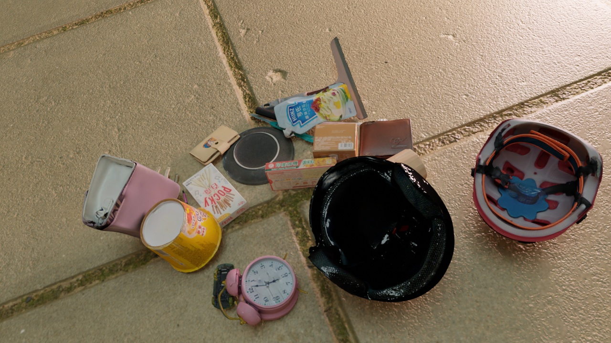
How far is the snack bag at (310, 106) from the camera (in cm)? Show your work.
Opposite edges: (277, 122), (351, 97)
Real size ~ 19.3 cm
Size in the image = sqrt((351 - 277)**2 + (122 - 97)**2) = 78 px
Focal length ~ 440 px
Depth = focal length * real size / size in the image = 440 * 19.3 / 78 = 108.9 cm
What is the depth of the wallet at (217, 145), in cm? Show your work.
Opposite edges: (197, 160), (234, 130)
Real size ~ 11.9 cm
Size in the image = sqrt((234 - 197)**2 + (160 - 130)**2) = 48 px
Depth = focal length * real size / size in the image = 440 * 11.9 / 48 = 109.1 cm
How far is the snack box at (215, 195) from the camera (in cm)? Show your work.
Opposite edges: (196, 173), (236, 217)
Real size ~ 13.7 cm
Size in the image = sqrt((236 - 196)**2 + (217 - 173)**2) = 59 px
Depth = focal length * real size / size in the image = 440 * 13.7 / 59 = 102.2 cm
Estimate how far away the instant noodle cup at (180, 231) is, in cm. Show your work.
Opposite edges: (151, 208), (213, 257)
Real size ~ 16.3 cm
Size in the image = sqrt((213 - 151)**2 + (257 - 208)**2) = 79 px
Depth = focal length * real size / size in the image = 440 * 16.3 / 79 = 90.8 cm
